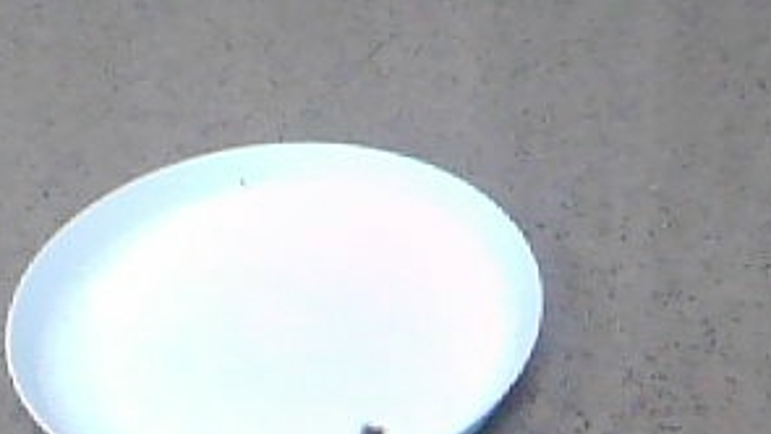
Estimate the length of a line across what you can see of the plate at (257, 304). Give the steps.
Physical size ≈ 18.4 cm
Opposite edges: (13, 384), (534, 259)
Size in the image = sqrt((534 - 13)^2 + (384 - 259)^2) = 536 px
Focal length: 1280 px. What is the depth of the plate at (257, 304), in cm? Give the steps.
Depth = focal length * physical size / size in the image = 1280 * 18.4 / 536 = 43.9 cm
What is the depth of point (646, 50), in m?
0.59
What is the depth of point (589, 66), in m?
0.59
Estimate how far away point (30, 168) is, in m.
0.55
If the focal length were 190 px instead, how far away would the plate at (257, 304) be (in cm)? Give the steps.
Depth = focal length * physical size / size in the image = 190 * 18.4 / 536 = 6.5 cm
